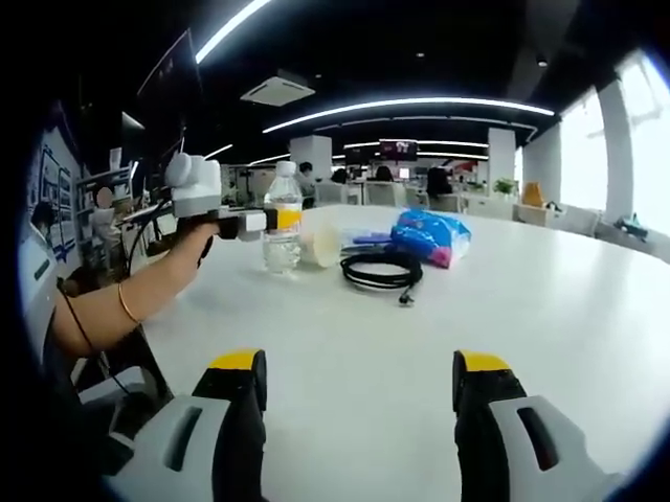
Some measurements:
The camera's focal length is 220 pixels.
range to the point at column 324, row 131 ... 571 centimetres
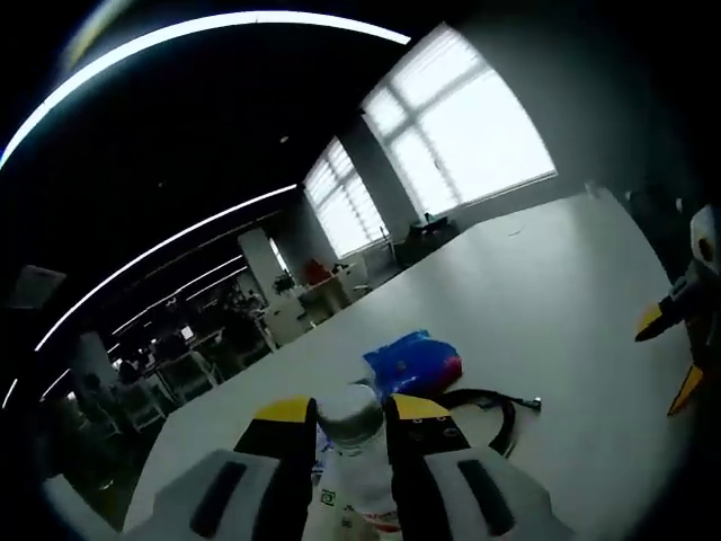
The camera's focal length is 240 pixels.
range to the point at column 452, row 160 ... 206 centimetres
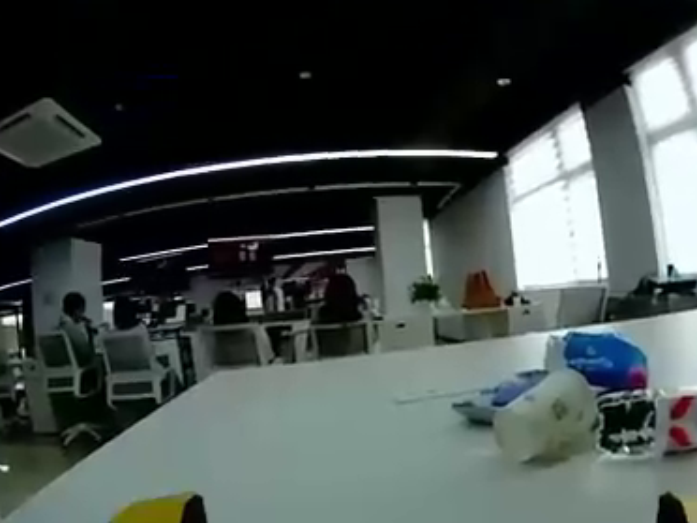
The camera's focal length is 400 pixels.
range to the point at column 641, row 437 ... 24 centimetres
